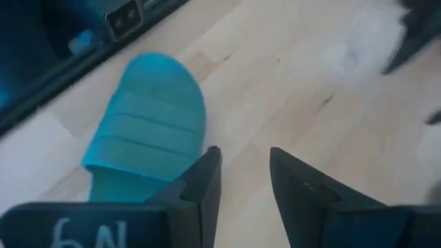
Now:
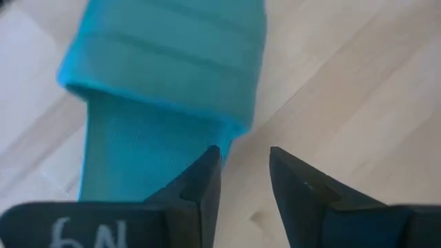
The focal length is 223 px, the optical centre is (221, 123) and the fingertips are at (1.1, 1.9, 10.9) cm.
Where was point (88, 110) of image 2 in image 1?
[93, 177]
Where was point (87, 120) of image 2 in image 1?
[92, 182]
